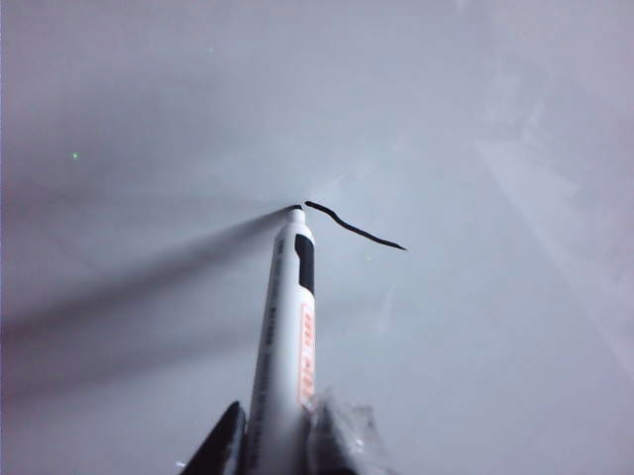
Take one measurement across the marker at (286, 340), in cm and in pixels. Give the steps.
Real span ≈ 1.2 cm
Edge pixels: (261, 338), (314, 344)
Span in pixels = √((314 - 261)² + (344 - 338)²) = 53 px
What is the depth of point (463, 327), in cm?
19.7
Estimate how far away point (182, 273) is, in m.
0.212
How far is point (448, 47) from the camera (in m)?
0.151
